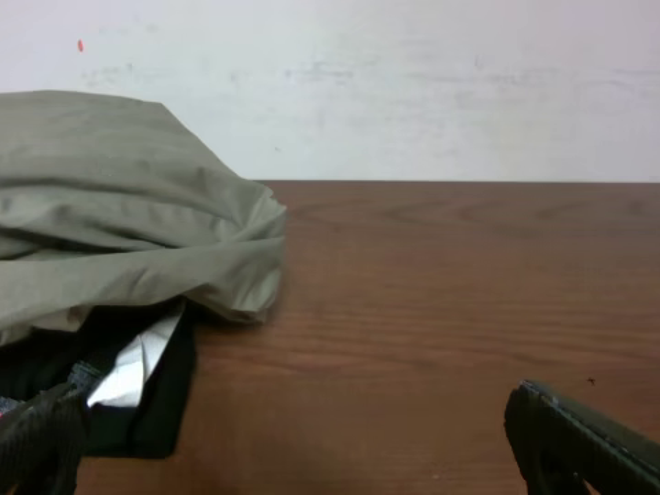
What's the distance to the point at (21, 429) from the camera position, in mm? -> Close to 69 mm.
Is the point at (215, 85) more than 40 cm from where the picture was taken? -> yep
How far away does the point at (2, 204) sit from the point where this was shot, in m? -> About 0.193 m.
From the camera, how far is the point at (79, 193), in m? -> Roughly 0.210 m from the viewpoint.
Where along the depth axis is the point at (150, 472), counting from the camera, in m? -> It's roughly 0.247 m from the lens.
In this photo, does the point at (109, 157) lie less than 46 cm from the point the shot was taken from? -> yep
